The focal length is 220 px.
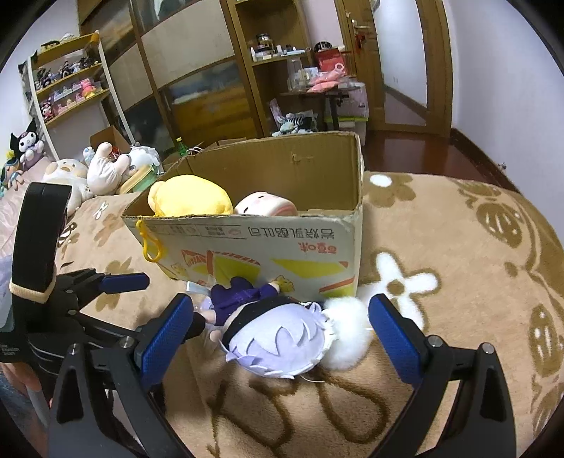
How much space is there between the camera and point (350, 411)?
11.8 centimetres

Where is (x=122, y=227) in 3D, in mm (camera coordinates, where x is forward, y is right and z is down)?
(419, -378, -16)

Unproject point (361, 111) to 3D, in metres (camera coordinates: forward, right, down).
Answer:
(1.179, 0.523, -0.791)

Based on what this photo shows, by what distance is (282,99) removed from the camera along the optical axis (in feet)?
4.123

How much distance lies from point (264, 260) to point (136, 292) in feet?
0.754

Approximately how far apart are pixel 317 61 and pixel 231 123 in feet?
2.528

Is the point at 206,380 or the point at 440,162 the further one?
the point at 440,162

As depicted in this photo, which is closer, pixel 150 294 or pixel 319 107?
pixel 150 294

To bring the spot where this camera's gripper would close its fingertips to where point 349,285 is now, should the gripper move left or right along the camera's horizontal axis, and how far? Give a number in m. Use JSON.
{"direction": "right", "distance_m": 0.052}

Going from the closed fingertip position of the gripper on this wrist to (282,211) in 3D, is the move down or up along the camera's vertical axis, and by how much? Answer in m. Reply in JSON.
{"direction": "up", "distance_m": 0.062}

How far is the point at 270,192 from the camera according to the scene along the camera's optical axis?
29.4 cm

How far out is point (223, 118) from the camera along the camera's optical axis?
4.204 ft

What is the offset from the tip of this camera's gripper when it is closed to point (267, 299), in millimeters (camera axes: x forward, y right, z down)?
(15, -10, 8)

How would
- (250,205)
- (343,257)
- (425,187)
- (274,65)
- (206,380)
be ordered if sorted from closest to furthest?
(343,257)
(206,380)
(250,205)
(425,187)
(274,65)

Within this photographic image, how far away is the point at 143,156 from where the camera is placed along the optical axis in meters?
0.901

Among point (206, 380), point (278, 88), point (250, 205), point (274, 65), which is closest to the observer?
point (206, 380)

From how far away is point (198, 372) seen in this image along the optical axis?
16.6 centimetres

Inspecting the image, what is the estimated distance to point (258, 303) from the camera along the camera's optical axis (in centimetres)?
13.6

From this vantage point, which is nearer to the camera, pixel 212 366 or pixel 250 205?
pixel 212 366

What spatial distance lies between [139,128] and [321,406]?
2.076m

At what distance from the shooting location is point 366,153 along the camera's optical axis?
4.334 feet

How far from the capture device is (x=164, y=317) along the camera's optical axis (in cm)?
8.3

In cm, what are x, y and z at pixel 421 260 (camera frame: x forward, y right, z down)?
(19.7, 15.0, 2.8)

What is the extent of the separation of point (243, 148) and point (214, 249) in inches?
5.85

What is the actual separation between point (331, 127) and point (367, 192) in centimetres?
122.7

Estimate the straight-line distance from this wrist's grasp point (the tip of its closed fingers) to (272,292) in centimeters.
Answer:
4.9
